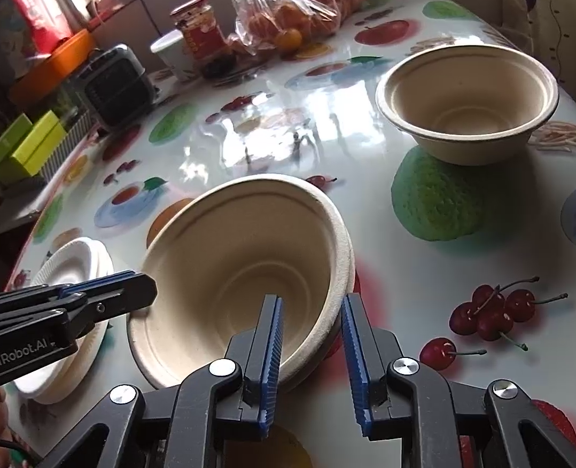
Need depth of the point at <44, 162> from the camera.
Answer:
around 58.6 cm
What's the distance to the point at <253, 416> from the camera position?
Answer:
around 6.9 cm
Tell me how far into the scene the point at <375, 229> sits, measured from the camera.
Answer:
around 20.7 cm
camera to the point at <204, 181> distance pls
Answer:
around 31.0 cm
